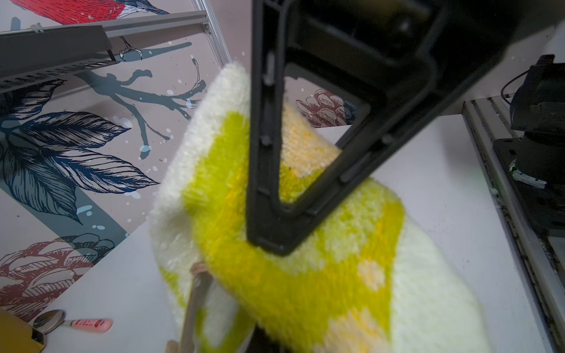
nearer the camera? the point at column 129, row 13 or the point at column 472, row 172 The point at column 472, row 172 is closer.
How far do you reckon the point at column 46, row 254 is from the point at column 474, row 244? Roughly 0.762 m.
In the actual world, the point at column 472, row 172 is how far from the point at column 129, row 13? It's about 0.858 m.
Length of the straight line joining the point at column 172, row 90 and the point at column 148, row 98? It comes to 0.081 m.
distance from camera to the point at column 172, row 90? Around 0.637 m.
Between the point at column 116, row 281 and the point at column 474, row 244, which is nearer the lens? That would be the point at column 474, row 244.
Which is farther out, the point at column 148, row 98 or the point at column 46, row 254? The point at column 148, row 98 is the more distant one.
